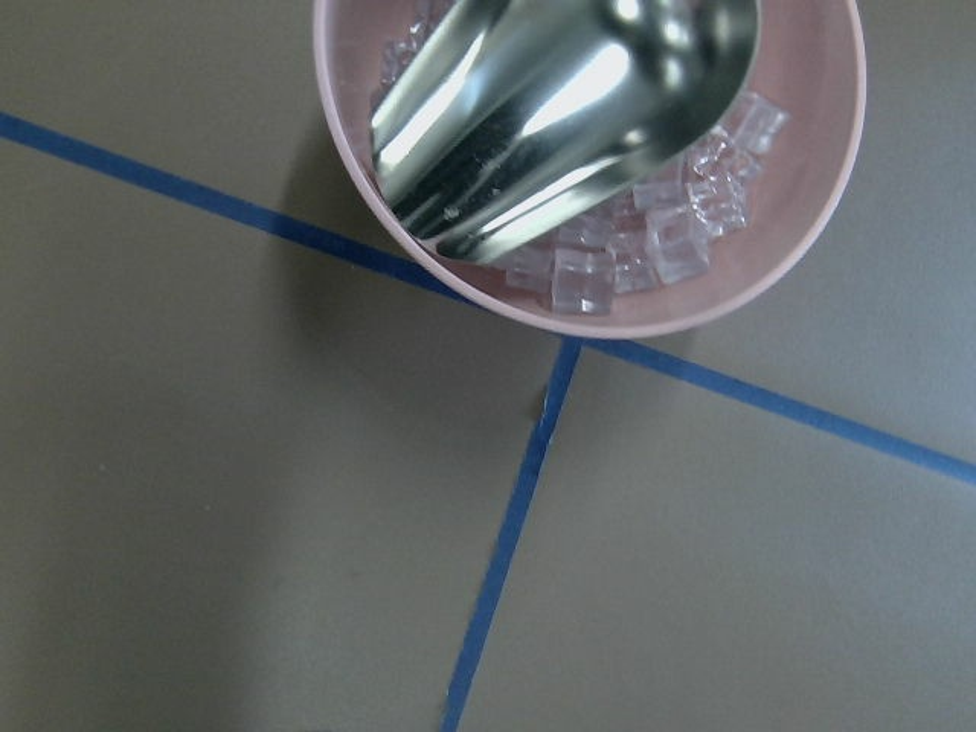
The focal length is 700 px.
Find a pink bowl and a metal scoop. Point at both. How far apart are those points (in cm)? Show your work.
Pink bowl: at (812, 69), depth ≈ 28.4 cm
Metal scoop: at (534, 107), depth ≈ 26.1 cm
Gap in the image plane ≈ 11.6 cm
Depth gap = 28.4 - 26.1 = 2.3 cm
Straight-line distance = sqrt(gap in the image plane^2 + depth gap^2) = sqrt(11.6^2 + 2.3^2) = 11.8 cm
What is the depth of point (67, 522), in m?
0.298
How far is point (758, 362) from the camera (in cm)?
35.6
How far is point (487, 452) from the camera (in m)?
0.330
